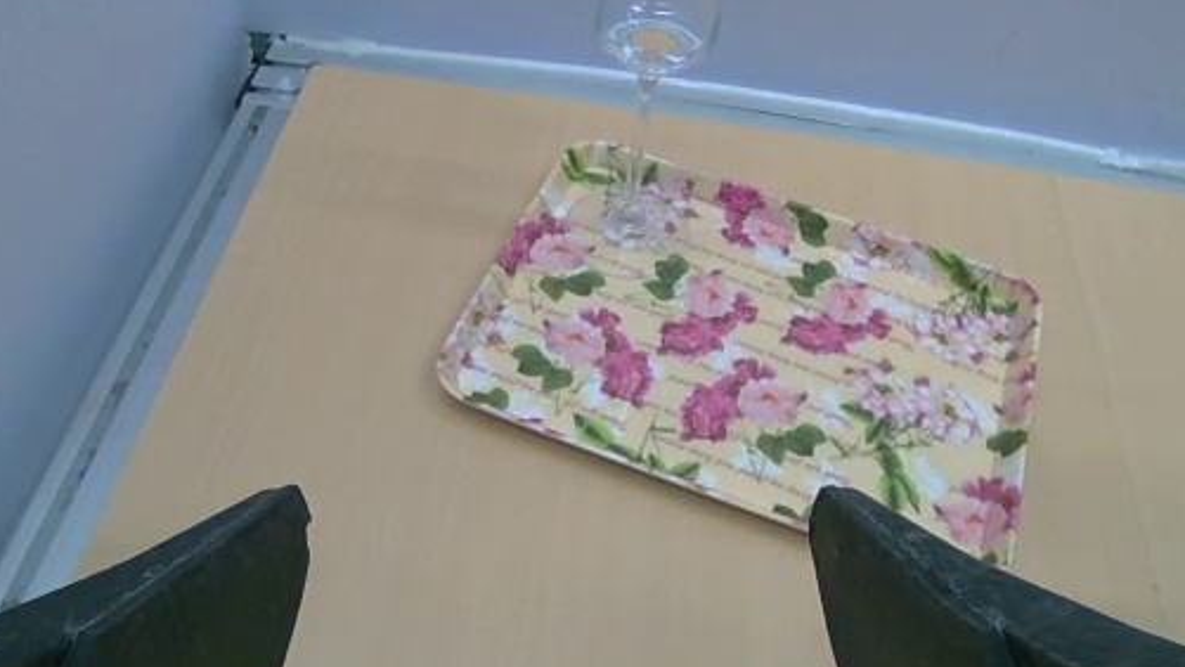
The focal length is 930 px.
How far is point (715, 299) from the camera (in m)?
0.52
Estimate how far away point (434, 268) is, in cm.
52.4
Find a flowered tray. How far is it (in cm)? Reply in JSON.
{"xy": [781, 355], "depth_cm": 50.4}
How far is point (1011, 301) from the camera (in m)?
0.54
